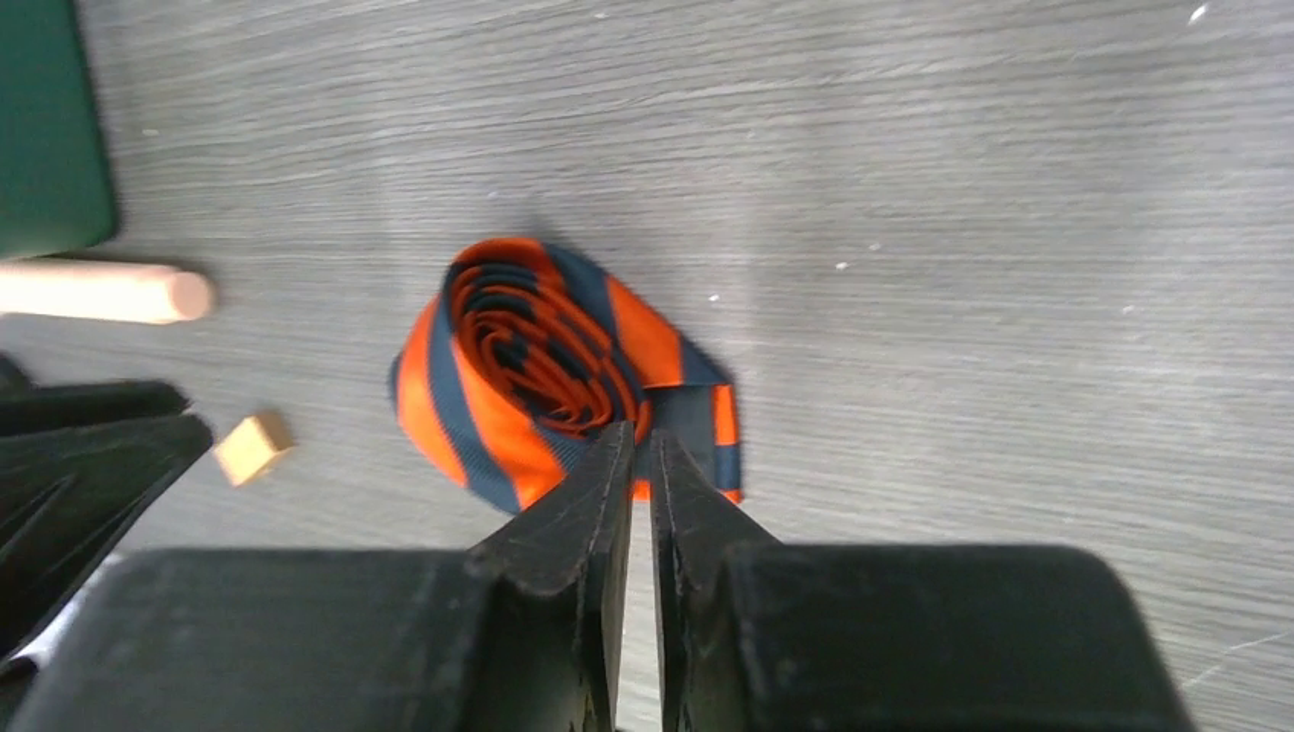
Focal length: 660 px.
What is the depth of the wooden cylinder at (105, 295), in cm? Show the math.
Actual size ≈ 3.1 cm
Edge pixels: (104, 319), (108, 263)
Size in the image = √((108 - 104)² + (319 - 263)²) = 56 px
Depth = focal length × actual size / size in the image = 660 × 3.1 / 56 = 36.5 cm
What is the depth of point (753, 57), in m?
0.204
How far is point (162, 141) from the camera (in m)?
0.335
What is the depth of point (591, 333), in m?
0.245
